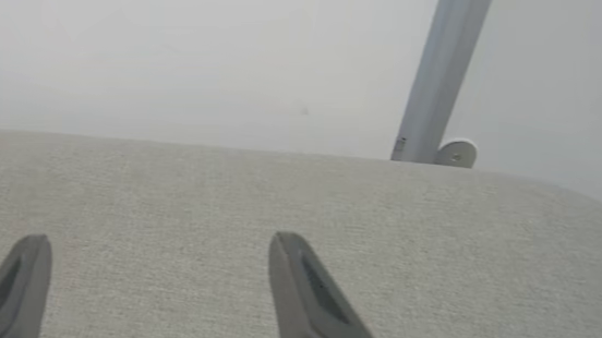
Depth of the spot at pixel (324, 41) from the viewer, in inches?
23.2 in
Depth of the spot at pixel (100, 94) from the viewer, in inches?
23.2 in
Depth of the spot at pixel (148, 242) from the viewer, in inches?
13.2 in
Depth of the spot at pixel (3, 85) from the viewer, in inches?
22.4 in
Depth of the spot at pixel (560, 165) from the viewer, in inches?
29.0 in
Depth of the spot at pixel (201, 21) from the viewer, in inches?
22.1 in
